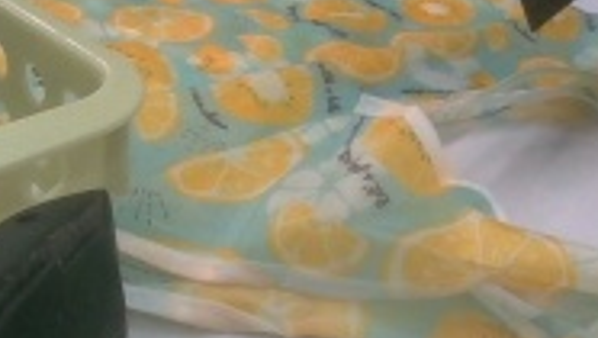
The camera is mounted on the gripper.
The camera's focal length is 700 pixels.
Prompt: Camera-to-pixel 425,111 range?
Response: Estimated at 301mm.

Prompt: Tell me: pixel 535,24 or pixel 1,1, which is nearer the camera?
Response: Pixel 1,1 is nearer.

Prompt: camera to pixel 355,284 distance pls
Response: The camera is 206mm from pixel 355,284.

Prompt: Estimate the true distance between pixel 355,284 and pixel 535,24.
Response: That's roughly 137mm.

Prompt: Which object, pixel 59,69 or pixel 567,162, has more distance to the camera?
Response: That's pixel 567,162.

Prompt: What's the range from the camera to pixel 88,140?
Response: Roughly 127mm.

